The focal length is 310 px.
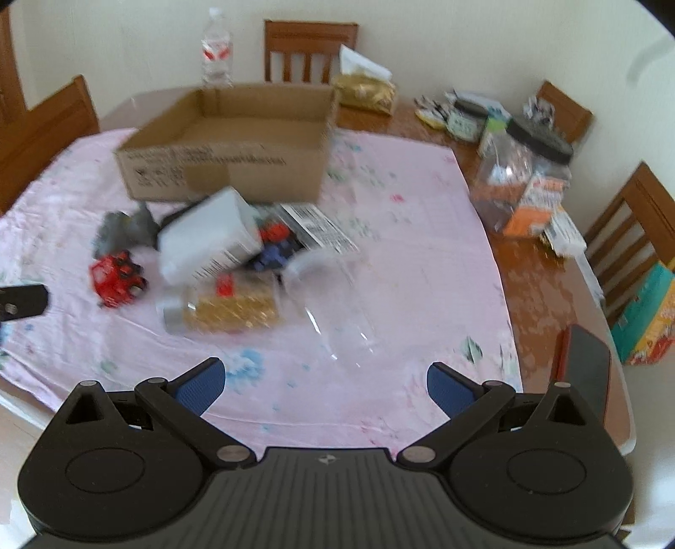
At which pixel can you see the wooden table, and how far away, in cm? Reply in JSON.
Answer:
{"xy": [540, 287], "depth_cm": 31.1}

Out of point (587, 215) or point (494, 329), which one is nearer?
point (494, 329)

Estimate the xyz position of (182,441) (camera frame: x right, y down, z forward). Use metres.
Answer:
(-0.034, 0.035, 0.061)

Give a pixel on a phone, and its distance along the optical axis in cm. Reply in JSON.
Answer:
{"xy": [587, 372], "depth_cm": 23.1}

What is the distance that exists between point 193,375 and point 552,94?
1588mm

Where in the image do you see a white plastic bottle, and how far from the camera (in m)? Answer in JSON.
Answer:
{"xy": [207, 237], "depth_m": 0.238}

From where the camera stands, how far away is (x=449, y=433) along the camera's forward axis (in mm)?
63

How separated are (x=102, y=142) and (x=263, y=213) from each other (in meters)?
0.44

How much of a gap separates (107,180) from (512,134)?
55.1 cm

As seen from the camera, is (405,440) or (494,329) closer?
(405,440)

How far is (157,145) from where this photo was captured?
1.207 ft

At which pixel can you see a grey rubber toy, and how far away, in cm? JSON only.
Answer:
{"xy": [122, 228], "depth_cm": 27.1}

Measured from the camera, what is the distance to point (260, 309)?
0.757 ft

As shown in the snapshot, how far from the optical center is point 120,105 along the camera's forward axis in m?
0.59

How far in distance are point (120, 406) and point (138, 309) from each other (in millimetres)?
209

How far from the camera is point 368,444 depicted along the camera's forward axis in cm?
20.2

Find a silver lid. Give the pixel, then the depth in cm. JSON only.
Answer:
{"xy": [174, 314], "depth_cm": 21.4}

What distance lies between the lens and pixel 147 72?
3.514 feet

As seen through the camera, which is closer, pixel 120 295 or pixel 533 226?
pixel 120 295

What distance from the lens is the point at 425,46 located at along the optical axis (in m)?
1.01

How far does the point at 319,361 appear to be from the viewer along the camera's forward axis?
9.44 inches

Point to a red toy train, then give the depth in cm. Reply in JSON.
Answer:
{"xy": [116, 283], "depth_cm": 23.8}

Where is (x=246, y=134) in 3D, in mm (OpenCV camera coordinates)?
(-126, -241, 436)
